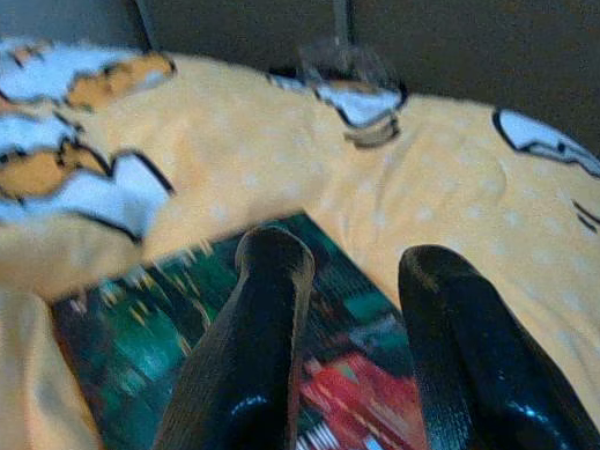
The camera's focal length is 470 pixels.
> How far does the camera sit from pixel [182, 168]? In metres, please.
0.330 metres.
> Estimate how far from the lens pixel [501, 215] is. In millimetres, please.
283 millimetres.
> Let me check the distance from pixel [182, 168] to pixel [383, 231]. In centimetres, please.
14.9 centimetres.
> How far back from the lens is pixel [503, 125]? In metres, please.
0.353 metres.
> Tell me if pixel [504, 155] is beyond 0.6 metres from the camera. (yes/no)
No.
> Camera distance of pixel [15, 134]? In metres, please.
0.393 metres.
